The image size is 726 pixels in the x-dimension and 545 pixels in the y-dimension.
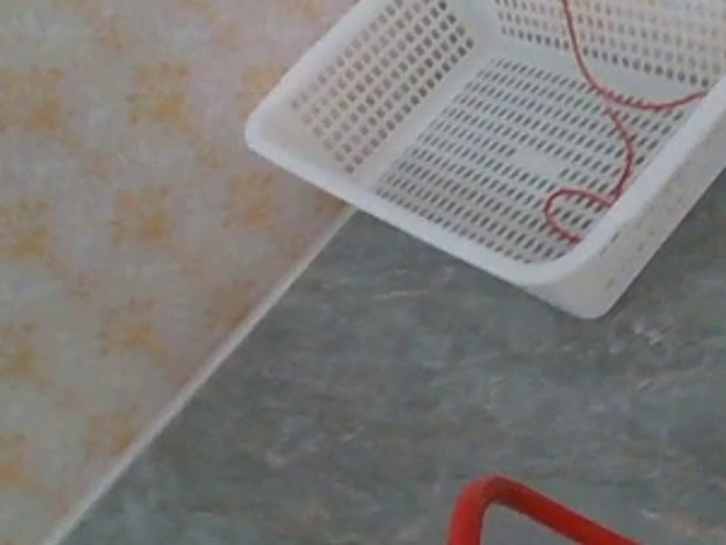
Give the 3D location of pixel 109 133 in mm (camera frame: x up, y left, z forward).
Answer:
(102, 184, 718)

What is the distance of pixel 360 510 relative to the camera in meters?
0.601

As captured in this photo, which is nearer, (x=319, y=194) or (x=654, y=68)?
(x=654, y=68)

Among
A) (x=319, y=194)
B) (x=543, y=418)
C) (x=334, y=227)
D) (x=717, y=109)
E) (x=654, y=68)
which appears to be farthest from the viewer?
(x=319, y=194)

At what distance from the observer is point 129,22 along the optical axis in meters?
0.699

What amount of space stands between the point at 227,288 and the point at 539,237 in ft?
0.962

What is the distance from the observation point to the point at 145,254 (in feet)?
2.523

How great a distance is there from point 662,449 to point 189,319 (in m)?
0.433

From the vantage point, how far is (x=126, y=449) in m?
0.814

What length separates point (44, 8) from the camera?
26.00 inches

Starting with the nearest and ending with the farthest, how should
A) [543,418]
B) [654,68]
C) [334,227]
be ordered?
[543,418], [654,68], [334,227]

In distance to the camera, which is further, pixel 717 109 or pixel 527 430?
pixel 527 430

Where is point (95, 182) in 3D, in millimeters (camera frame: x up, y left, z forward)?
(67, 196, 724)

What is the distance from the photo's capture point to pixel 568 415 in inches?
22.35

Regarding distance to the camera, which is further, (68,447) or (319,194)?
(319,194)

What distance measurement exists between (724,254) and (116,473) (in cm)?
47.1

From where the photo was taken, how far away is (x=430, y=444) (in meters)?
0.606

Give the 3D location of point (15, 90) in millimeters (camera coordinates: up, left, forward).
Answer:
(123, 233, 668)

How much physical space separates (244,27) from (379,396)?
31.3 cm

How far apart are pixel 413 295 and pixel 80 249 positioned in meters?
0.254

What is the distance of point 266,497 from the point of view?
2.119ft

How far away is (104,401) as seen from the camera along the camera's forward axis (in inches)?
31.11

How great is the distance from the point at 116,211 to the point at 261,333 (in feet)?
0.471
